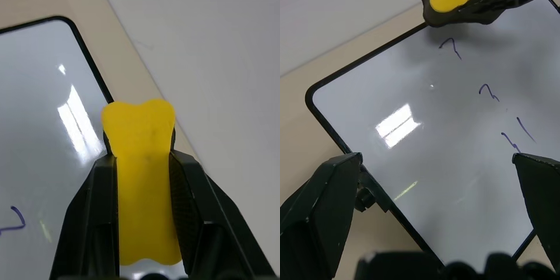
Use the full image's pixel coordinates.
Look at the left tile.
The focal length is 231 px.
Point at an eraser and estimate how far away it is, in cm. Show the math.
Position in the image: (143, 174)
Edges: (137, 104), (149, 258)
Size in pixels = √((149 − 137)² + (258 − 104)²) = 154 px
Physical size ≈ 6.3 cm
Depth = focal length × physical size / size in pixels = 231 × 6.3 / 154 = 9.4 cm
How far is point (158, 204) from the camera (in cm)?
8.7
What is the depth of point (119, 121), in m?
0.10
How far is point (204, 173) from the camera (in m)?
0.07
